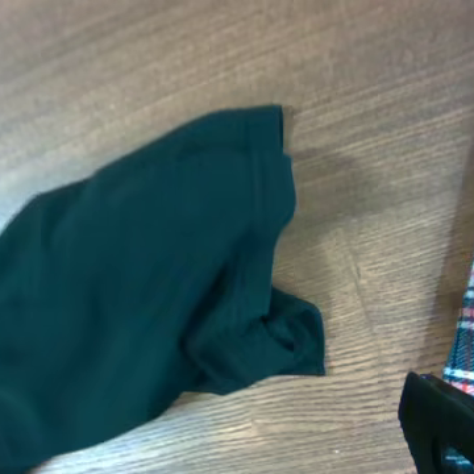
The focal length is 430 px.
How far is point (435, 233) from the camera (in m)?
0.223
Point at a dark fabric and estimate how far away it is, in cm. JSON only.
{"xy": [113, 310], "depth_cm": 25.2}
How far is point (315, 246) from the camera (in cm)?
24.0
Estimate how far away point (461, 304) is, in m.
0.217
